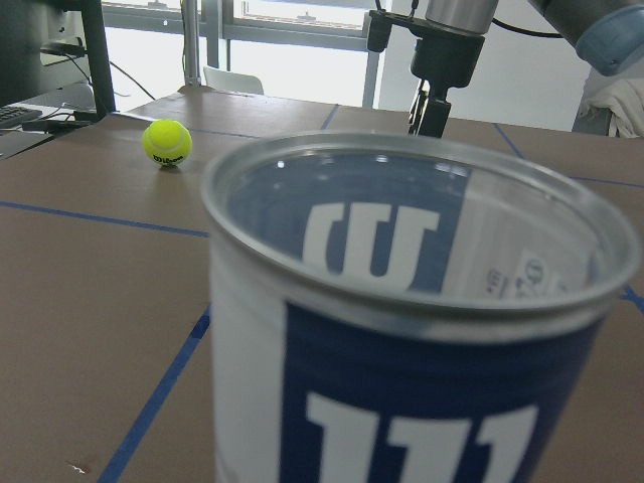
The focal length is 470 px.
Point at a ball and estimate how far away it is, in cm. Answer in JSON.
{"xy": [166, 140], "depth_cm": 66.3}
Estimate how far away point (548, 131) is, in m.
1.145
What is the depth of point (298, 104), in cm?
114.6
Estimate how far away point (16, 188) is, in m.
0.575
